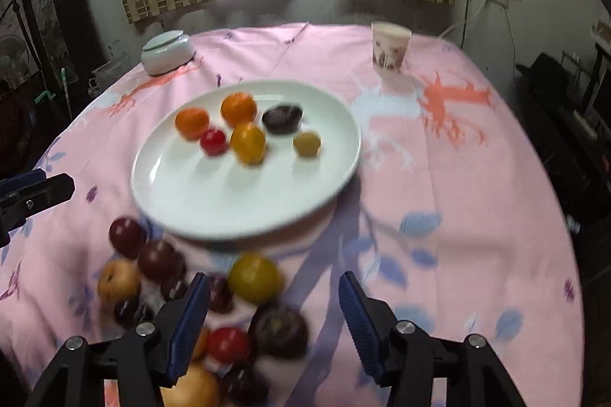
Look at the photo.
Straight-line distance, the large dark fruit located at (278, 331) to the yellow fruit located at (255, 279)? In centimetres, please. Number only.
4.0
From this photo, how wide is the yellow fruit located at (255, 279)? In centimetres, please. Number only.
4.0
